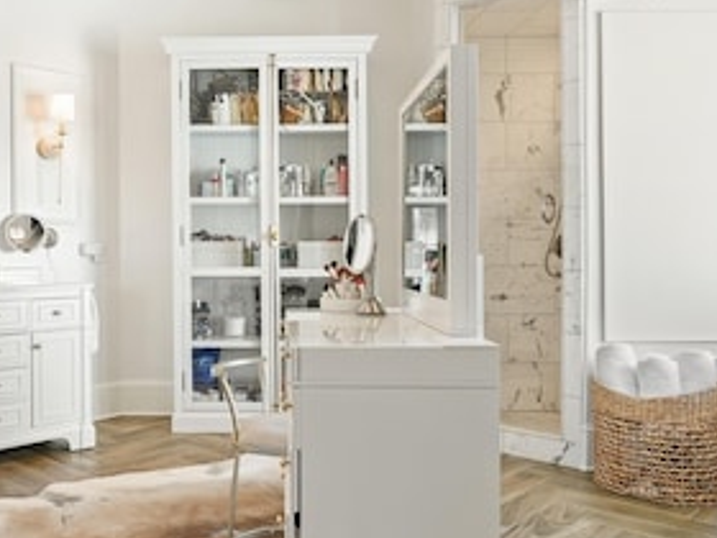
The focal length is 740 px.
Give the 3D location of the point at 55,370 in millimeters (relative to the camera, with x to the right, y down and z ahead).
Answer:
(-1763, 586, 4024)

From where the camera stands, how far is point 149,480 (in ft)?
11.8

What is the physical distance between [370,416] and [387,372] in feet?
0.44

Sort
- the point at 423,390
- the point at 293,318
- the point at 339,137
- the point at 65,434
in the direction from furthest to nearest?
1. the point at 339,137
2. the point at 65,434
3. the point at 293,318
4. the point at 423,390

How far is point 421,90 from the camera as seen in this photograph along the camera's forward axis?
2.85m

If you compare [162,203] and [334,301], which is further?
[162,203]

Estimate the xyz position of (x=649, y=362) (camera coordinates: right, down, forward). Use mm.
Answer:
(1364, 450, 3872)

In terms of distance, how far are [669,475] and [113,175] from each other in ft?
12.2

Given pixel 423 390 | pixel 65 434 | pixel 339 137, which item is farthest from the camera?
pixel 339 137

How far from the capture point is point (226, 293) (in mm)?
4854

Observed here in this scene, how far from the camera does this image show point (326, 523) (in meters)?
2.13

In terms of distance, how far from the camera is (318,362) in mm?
2119

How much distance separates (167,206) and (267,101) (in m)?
1.03

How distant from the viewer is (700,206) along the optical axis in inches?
167

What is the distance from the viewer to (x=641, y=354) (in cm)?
415

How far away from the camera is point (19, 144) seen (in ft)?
14.2

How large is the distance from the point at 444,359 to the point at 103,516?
182 centimetres

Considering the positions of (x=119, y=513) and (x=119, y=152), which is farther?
(x=119, y=152)

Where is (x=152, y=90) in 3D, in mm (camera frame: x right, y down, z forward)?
(-1468, -1252, 4972)

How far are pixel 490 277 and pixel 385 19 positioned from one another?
201cm

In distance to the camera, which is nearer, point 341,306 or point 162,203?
point 341,306

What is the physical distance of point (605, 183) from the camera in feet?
13.9

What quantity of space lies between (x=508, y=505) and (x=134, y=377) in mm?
2670
